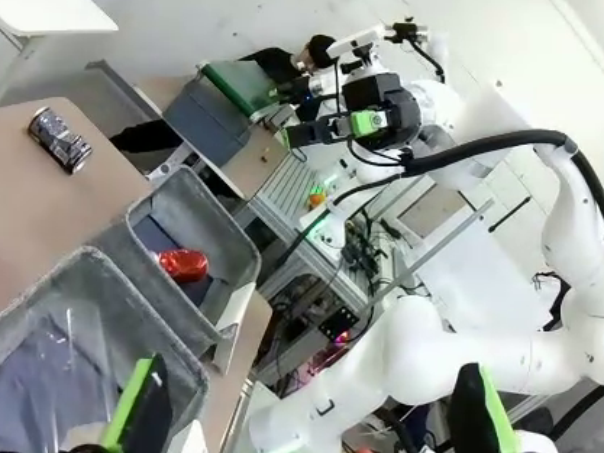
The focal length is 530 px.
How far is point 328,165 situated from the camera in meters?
2.852

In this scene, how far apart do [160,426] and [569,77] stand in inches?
136.38

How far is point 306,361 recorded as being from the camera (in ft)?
6.907

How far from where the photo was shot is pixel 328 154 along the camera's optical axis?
2.845 m

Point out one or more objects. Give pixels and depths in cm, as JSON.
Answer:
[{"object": "silvery can", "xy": [60, 138], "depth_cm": 77.1}]

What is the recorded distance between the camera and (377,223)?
2.986 meters

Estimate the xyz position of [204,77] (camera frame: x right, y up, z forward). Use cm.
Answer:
(-34.9, 54.6, 184.5)

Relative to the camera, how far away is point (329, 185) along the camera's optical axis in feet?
8.859

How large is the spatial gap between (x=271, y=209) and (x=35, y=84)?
176.9 centimetres

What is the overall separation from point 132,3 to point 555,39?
104.75 inches

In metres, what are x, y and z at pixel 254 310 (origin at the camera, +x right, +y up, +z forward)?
(-0.089, -0.158, 0.976)

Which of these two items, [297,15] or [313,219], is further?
[297,15]

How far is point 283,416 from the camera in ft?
2.951

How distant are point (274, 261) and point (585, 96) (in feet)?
7.669

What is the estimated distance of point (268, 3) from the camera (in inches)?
120.65

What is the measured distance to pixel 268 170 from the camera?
225.1cm

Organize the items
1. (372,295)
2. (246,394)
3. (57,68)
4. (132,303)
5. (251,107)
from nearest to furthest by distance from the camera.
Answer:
(132,303) < (246,394) < (251,107) < (372,295) < (57,68)

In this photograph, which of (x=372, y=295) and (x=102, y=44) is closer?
(x=372, y=295)
